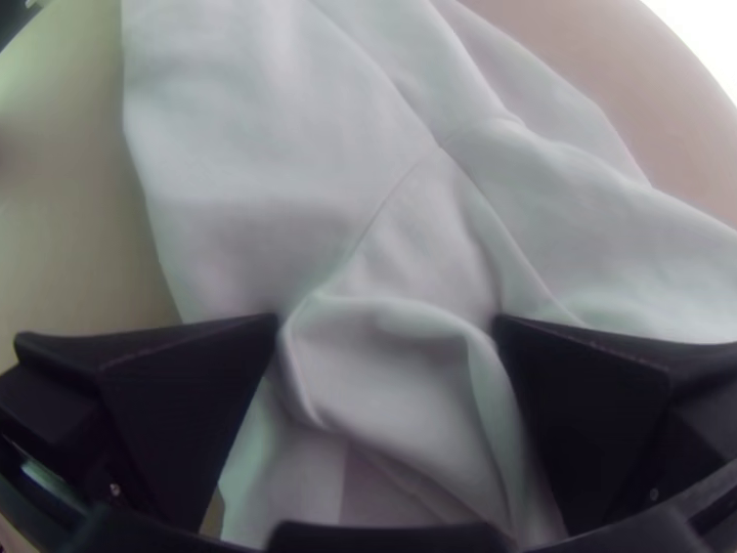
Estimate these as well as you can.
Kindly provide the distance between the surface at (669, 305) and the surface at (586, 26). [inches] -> About 6.6 inches apart.
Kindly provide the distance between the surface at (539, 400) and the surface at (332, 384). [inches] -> About 2.1 inches apart.
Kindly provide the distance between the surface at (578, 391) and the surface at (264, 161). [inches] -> About 4.0 inches apart.
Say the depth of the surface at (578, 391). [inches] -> The camera is 2.5 inches from the surface at (578, 391).
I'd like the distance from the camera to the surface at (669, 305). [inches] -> Depth: 3.6 inches.
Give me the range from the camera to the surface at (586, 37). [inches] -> It's about 5.3 inches away.
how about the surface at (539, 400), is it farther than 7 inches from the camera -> No
